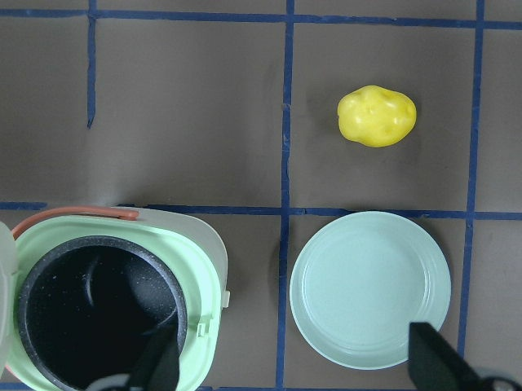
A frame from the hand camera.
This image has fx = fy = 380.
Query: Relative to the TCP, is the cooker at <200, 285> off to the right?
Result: No.
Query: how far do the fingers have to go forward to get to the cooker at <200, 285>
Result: 14.8 cm.
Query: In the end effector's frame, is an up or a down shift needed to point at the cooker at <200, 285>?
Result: Down.
